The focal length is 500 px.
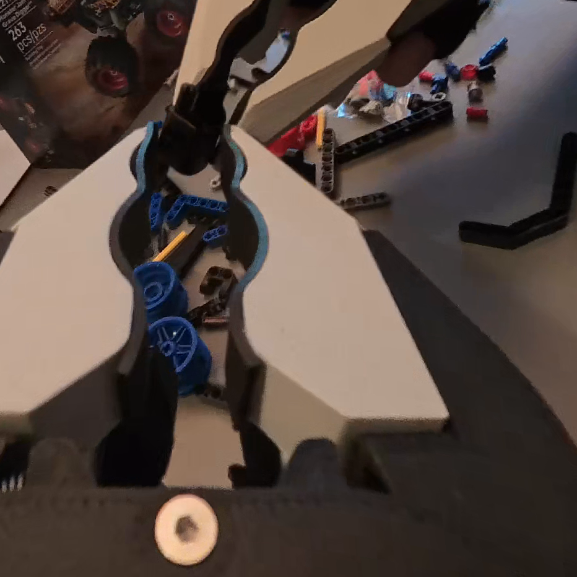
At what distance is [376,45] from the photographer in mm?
143

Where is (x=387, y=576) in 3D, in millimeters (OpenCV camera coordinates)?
(8, 25, 55)

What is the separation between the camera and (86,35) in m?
0.32

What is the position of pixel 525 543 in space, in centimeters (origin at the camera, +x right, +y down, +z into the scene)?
(2.3, 2.5, 6.4)

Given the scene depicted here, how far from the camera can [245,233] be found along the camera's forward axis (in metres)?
0.10

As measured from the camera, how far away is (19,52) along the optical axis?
0.905 feet

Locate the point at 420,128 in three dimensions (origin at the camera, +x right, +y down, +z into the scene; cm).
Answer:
(7.4, -9.5, 29.5)

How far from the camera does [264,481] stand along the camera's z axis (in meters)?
0.21

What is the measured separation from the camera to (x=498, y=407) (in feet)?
0.25

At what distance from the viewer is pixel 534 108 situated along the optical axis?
28.7 centimetres

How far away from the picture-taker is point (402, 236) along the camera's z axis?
261 millimetres

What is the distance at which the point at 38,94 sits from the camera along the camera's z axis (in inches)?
11.75
